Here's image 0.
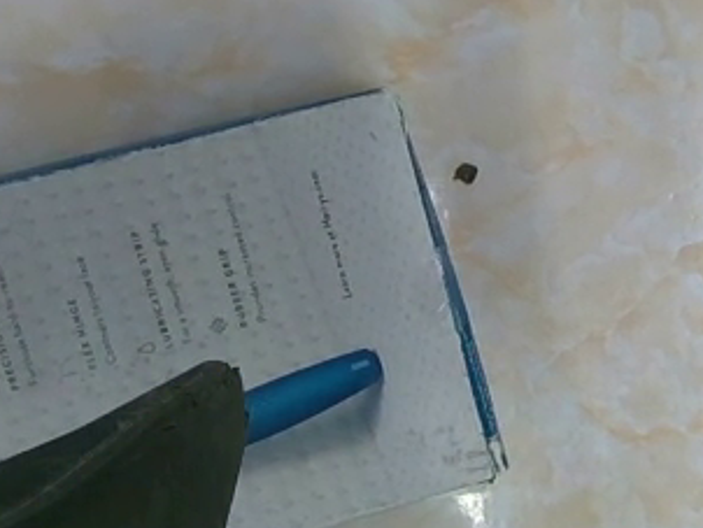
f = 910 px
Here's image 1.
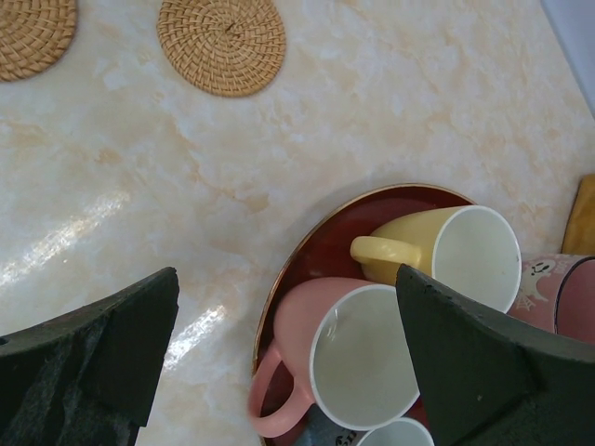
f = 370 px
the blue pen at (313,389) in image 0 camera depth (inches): 9.7
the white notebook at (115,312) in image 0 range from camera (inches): 9.7
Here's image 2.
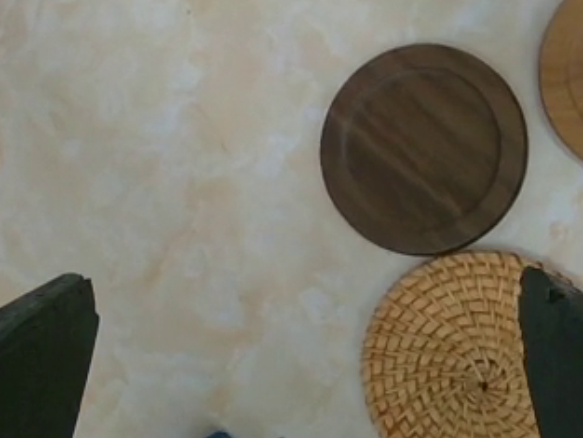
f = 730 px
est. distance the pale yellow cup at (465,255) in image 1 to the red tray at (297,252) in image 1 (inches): 5.0
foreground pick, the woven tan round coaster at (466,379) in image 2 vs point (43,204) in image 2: woven tan round coaster at (466,379) in image 2
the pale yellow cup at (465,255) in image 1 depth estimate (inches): 10.9
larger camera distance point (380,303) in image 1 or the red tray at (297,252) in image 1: red tray at (297,252) in image 1
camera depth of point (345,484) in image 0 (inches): 9.9
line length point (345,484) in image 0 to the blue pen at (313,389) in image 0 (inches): 1.1
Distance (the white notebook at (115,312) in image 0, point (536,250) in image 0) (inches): 4.8
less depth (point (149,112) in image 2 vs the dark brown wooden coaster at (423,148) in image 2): dark brown wooden coaster at (423,148) in image 2
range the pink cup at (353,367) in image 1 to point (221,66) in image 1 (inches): 9.6
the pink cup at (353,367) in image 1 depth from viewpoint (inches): 10.0
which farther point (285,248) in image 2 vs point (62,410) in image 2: point (285,248) in image 2
